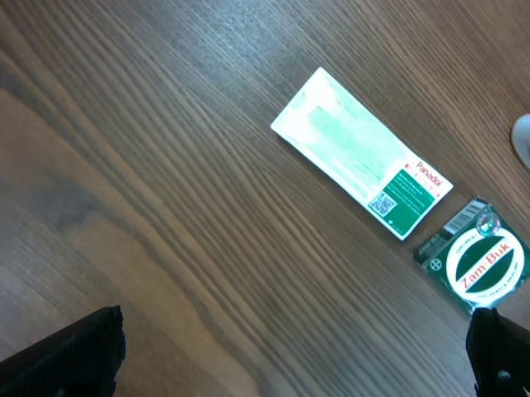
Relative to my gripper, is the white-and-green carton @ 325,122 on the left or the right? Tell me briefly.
Easy: right.
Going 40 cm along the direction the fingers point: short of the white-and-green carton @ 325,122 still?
No.
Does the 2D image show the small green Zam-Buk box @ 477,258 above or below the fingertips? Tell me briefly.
In the 2D image, the small green Zam-Buk box @ 477,258 is above the fingertips.
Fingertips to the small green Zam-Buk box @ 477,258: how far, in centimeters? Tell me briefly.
Estimated at 19.9 cm.
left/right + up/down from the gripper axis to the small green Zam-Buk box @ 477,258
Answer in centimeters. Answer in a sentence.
Move 12.6 cm right and 7.5 cm down.
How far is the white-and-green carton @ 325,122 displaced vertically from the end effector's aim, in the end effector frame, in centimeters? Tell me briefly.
A correction of 1.4 cm up.
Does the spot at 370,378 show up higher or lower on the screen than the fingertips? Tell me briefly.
The spot at 370,378 is lower in the 2D image.
